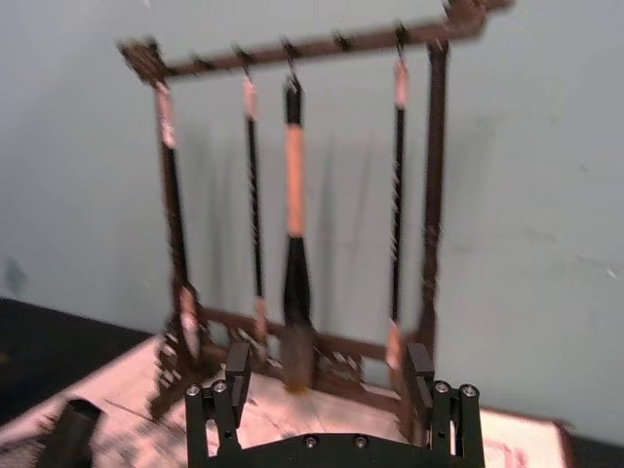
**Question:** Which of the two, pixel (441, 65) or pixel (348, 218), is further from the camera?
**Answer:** pixel (348, 218)

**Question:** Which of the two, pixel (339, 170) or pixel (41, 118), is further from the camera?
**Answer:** pixel (41, 118)

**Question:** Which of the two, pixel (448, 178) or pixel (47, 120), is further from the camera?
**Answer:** pixel (47, 120)

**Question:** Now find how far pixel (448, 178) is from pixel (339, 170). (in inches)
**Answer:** about 4.6 in

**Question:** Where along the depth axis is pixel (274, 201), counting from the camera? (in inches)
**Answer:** about 18.8 in

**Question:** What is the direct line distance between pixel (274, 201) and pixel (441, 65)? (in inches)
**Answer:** about 10.6 in

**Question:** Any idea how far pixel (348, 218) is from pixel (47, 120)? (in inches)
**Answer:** about 22.8 in

